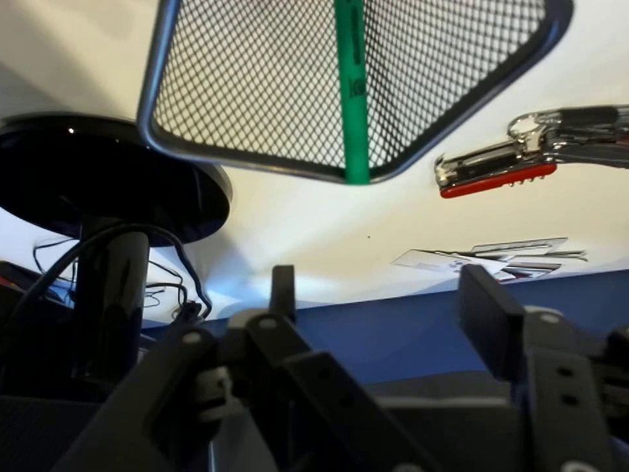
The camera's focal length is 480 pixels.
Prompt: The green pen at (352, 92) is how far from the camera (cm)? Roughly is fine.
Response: Roughly 18 centimetres

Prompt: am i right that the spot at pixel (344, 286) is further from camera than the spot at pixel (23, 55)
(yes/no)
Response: Yes

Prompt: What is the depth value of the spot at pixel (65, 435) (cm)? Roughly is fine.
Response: Roughly 27 centimetres

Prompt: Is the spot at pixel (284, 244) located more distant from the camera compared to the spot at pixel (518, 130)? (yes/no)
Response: Yes

